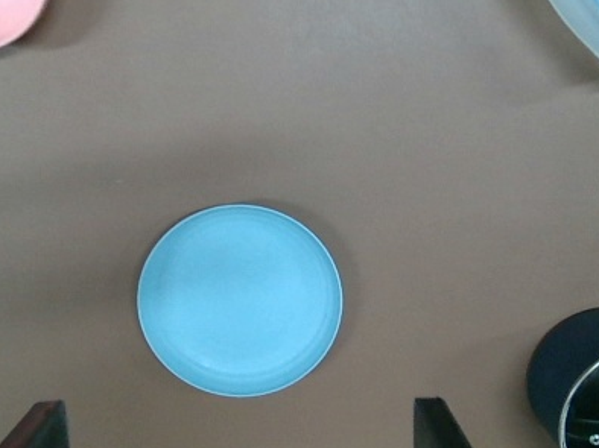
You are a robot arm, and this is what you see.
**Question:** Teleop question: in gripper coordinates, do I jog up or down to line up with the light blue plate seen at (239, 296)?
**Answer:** down

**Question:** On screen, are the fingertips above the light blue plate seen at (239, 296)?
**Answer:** no

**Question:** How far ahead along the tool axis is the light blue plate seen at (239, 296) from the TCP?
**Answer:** 421 millimetres

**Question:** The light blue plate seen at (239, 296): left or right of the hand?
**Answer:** left

